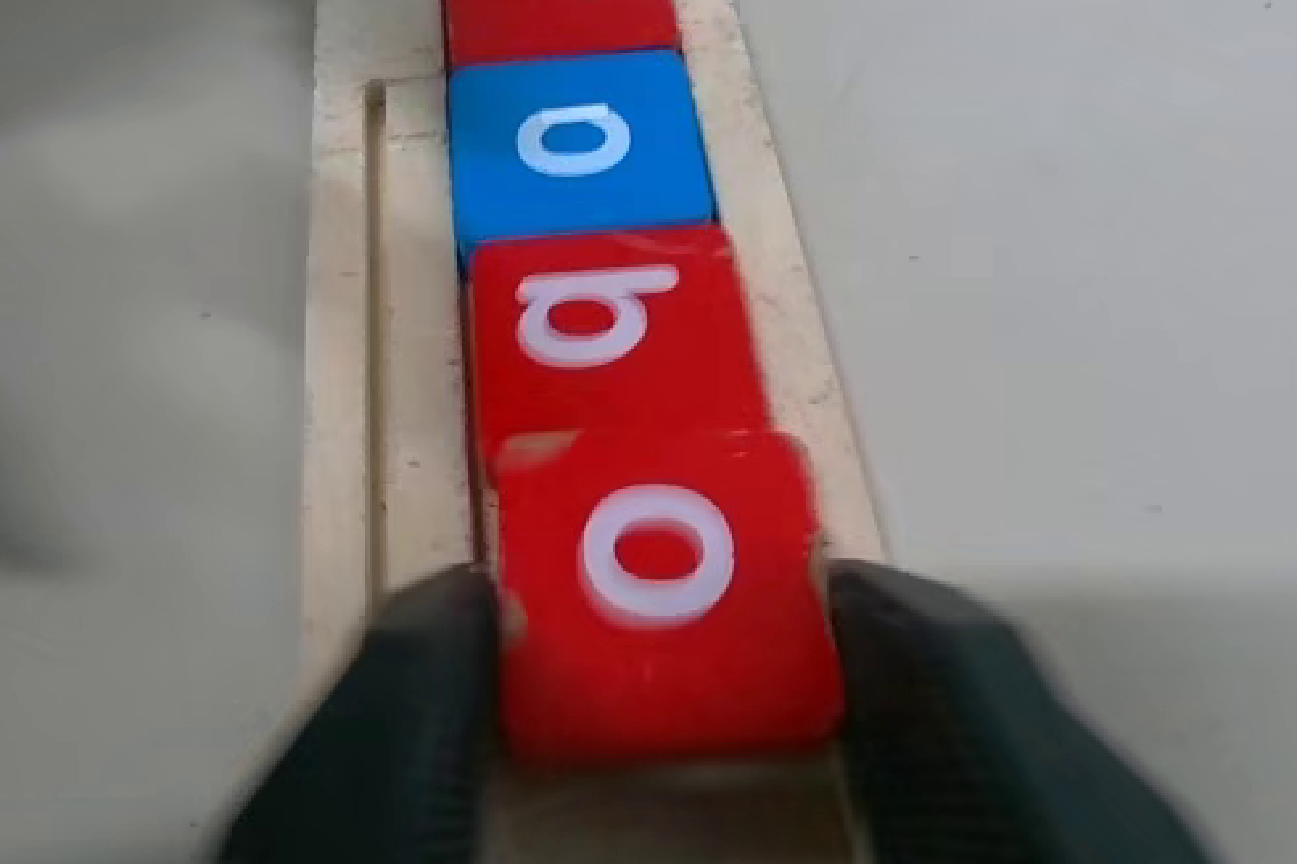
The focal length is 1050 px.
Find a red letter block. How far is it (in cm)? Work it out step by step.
Pixel: (666, 627)
Edge pixels: (666, 440), (673, 757)
Size in pixels = sqrt((673 - 666)^2 + (757 - 440)^2) = 317 px
True size: about 3.0 cm
Distance from the camera = focal length * true size / size in pixels = 1050 * 3.0 / 317 = 9.9 cm
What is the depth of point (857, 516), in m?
0.114
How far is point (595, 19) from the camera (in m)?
0.146
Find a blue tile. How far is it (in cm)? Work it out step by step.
Pixel: (566, 144)
Edge pixels: (453, 164), (698, 127)
Size in pixels = sqrt((698 - 453)^2 + (164 - 127)^2) = 248 px
True size: about 3.2 cm
Distance from the camera = focal length * true size / size in pixels = 1050 * 3.2 / 248 = 13.5 cm
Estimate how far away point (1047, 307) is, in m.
0.129
